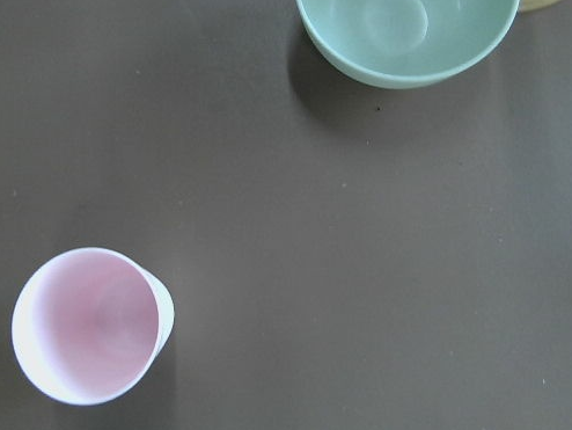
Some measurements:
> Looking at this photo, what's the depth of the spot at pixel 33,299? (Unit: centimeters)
Around 27.4 cm
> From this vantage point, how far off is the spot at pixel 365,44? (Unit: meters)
Around 0.363 m
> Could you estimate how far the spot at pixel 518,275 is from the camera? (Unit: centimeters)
Around 35.3 cm
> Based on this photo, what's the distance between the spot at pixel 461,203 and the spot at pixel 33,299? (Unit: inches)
Around 10.5 in
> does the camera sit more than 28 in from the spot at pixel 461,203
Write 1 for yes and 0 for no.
0
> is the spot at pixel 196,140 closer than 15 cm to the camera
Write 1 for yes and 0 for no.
0
